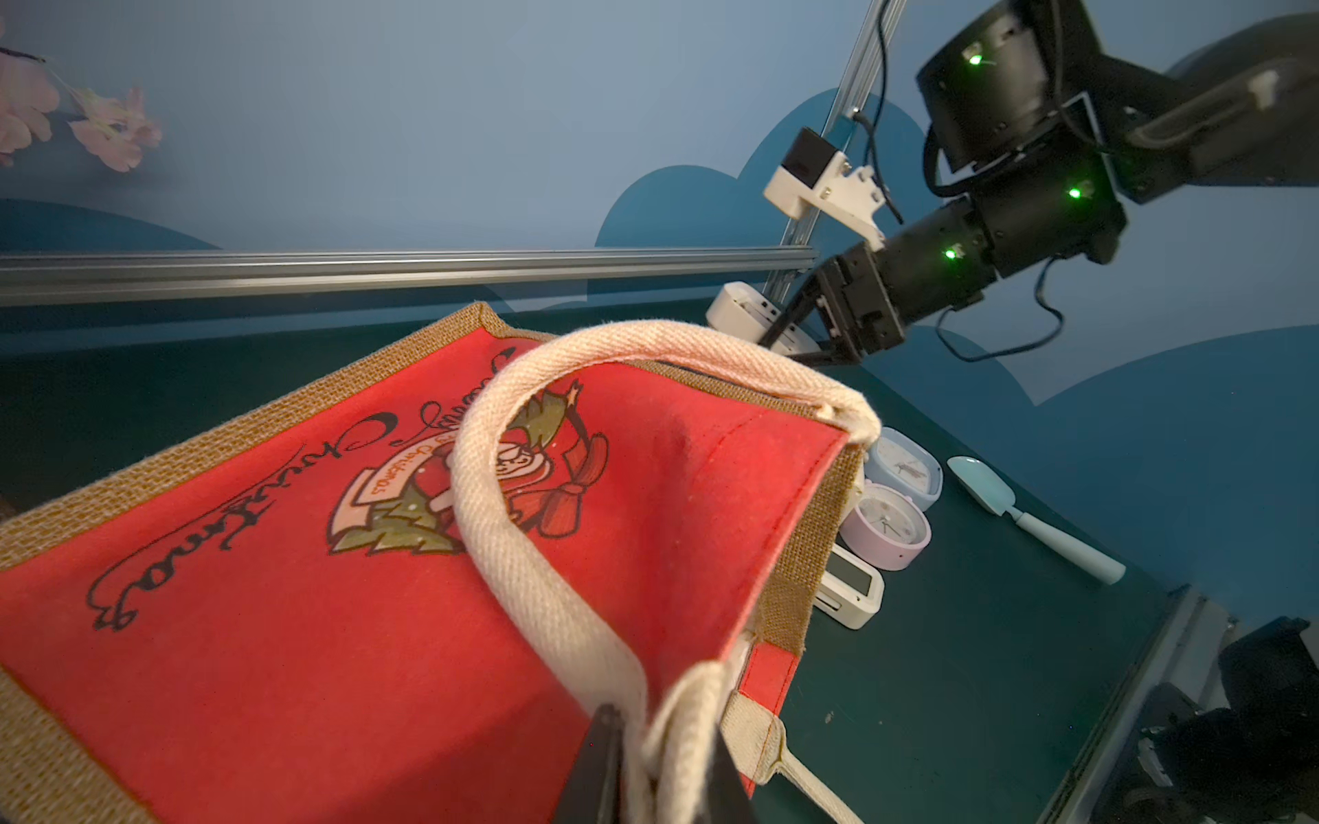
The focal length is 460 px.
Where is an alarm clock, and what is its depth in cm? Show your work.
Pixel: (849, 593)
Edges: (830, 616), (865, 563)
Apparent size = sqrt((865 - 830)**2 + (616 - 563)**2) = 64 px
True size ~ 5.3 cm
Distance from the camera = focal length * true size / apparent size = 460 * 5.3 / 64 = 38.1 cm
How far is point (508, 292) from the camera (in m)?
0.601
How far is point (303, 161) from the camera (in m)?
0.426
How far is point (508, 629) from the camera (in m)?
0.125
